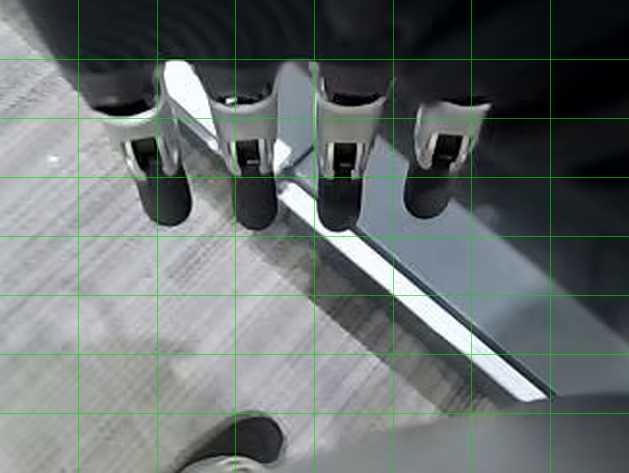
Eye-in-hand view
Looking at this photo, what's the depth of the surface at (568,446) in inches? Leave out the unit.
3.5
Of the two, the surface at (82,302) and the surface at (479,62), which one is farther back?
surface at (82,302)
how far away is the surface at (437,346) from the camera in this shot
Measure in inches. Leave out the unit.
20.6
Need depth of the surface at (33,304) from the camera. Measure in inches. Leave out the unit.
24.5
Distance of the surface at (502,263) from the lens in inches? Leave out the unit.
21.1
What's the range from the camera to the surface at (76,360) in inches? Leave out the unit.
23.8
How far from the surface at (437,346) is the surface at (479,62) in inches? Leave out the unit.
18.0
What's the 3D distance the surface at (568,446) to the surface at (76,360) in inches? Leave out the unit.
23.5
